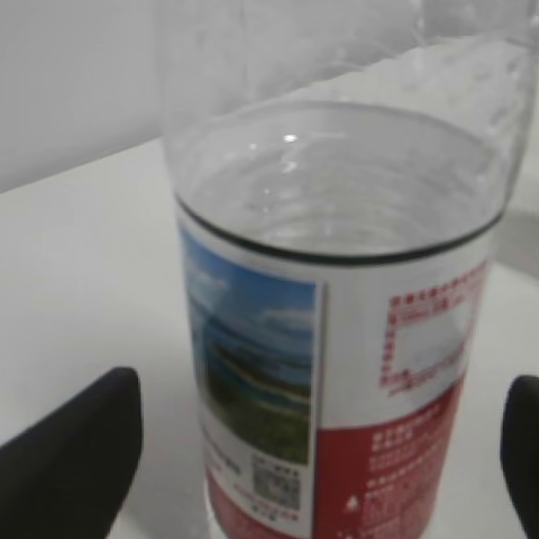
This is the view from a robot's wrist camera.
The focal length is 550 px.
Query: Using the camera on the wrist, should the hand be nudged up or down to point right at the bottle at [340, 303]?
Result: Up
